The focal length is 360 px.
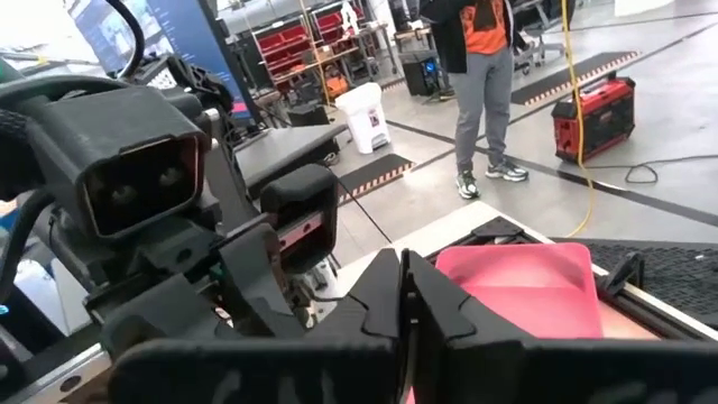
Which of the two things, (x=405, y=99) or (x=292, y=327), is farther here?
(x=405, y=99)

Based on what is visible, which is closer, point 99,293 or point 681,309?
point 99,293

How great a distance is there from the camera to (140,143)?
0.13 meters

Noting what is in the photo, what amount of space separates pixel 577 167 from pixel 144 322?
2.57 meters

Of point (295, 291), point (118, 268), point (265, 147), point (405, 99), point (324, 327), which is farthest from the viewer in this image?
point (405, 99)

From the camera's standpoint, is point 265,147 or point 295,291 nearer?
point 295,291

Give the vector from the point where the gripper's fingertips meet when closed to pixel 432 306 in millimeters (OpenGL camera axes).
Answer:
(3, -1, 39)

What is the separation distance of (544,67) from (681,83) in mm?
1612

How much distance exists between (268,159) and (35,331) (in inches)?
33.84

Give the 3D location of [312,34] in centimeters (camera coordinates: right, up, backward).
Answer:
(-73.0, 241.3, -514.5)

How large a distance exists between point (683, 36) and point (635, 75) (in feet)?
3.25

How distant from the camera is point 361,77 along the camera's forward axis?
5.73m

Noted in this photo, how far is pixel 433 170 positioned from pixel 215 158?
256.5cm

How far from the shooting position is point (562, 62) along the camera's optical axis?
4142mm

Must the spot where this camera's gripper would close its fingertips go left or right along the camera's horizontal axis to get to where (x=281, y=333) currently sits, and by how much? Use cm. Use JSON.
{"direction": "left", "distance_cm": 4.3}

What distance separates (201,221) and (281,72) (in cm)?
545.2

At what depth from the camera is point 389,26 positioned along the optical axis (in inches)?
211.21

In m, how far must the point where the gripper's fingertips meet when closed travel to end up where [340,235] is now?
2.40

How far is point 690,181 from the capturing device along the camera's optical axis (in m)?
1.82

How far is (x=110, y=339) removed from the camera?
12.4 cm

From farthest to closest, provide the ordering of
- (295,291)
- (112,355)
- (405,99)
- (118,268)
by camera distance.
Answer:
(405,99) > (295,291) > (118,268) > (112,355)

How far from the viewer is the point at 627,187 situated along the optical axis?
1.94 m

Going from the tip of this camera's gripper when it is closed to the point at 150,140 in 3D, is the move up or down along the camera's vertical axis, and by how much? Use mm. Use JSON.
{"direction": "up", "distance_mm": 42}

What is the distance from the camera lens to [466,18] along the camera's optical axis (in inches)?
77.57

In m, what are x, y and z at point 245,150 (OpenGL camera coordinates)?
(-0.375, 0.168, -1.146)

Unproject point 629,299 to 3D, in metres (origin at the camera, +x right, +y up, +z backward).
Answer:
(0.308, -0.110, -0.417)

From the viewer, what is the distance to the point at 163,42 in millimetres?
846
